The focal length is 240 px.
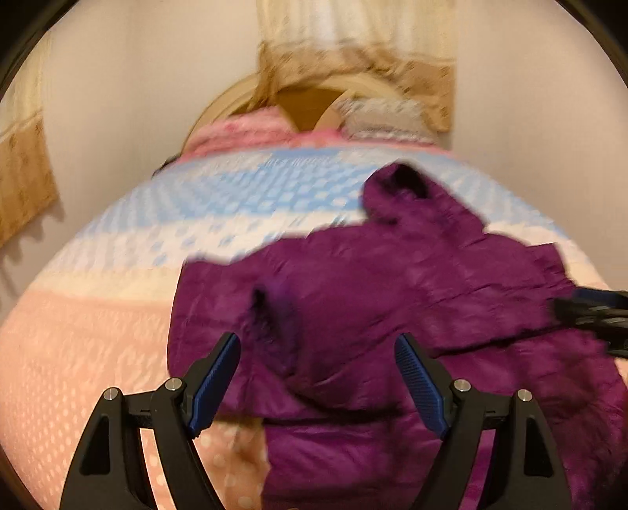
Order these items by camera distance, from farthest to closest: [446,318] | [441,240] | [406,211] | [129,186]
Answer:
[129,186] > [406,211] > [441,240] > [446,318]

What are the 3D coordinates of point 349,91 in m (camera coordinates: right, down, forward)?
(0.214, -1.178, 1.274)

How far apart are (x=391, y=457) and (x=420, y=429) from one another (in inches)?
1.07

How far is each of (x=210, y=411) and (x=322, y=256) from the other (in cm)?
22.2

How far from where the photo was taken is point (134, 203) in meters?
0.595

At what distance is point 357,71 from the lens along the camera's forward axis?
117.8 centimetres

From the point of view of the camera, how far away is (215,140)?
1.056m

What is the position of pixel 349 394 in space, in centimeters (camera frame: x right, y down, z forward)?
(2.2, 8.5, 14.9)

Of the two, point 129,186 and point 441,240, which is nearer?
point 441,240

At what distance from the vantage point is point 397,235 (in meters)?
0.328

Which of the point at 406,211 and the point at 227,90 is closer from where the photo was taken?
the point at 406,211

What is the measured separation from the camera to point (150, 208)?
0.536 meters

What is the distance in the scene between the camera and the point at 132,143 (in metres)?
1.350

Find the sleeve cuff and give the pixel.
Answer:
[275,314]

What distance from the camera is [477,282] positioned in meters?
0.242

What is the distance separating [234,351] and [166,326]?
0.619ft

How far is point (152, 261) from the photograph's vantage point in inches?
13.18

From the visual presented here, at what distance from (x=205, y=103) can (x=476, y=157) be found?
2117 millimetres
